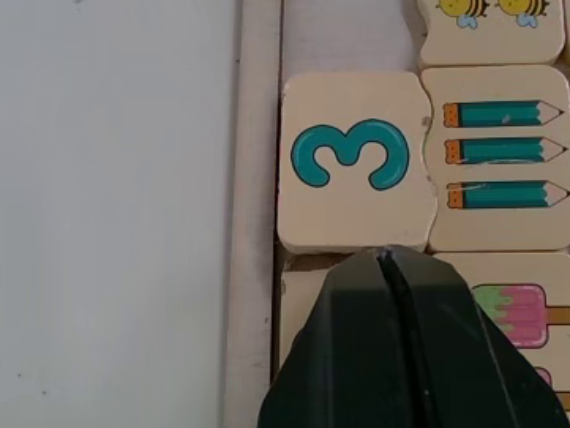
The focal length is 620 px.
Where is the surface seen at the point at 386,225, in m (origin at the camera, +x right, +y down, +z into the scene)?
(0.018, 0.002, 0.112)

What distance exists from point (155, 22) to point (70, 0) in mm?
21

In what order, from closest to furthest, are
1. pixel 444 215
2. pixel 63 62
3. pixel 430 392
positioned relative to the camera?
pixel 430 392 < pixel 444 215 < pixel 63 62

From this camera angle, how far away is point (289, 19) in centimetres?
12.6

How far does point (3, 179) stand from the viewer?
129 millimetres

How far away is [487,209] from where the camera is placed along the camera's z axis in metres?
0.11

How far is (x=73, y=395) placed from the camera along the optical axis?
11.7cm

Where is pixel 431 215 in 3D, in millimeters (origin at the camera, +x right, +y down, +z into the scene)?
(27, 0, 111)

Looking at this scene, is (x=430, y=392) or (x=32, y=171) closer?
(x=430, y=392)

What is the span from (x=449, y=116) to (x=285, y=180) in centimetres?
3.3

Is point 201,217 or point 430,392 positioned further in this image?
point 201,217

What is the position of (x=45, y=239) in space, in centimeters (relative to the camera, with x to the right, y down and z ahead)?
(-4.7, 0.5, 12.4)

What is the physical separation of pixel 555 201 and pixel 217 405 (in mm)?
70

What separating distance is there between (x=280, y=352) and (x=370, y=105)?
0.160ft

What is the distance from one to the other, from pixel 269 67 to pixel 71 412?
7.5 cm

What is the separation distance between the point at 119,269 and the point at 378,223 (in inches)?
1.96

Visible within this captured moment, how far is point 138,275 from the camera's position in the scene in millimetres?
120

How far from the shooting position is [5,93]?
0.437 ft

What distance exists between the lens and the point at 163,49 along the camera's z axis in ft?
0.43

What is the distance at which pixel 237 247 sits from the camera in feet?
0.38

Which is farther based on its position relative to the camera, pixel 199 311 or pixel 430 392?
pixel 199 311

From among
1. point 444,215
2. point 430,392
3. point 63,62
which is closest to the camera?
point 430,392

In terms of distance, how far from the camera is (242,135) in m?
0.12
